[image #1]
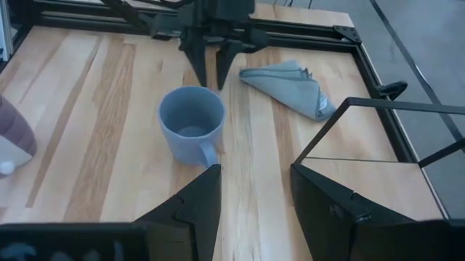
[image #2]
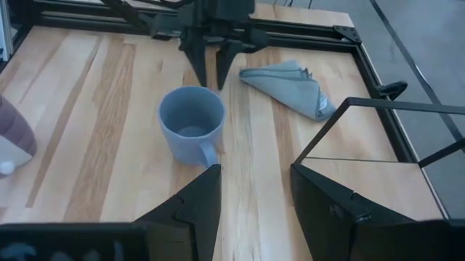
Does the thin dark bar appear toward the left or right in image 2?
right
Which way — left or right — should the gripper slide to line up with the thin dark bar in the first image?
right
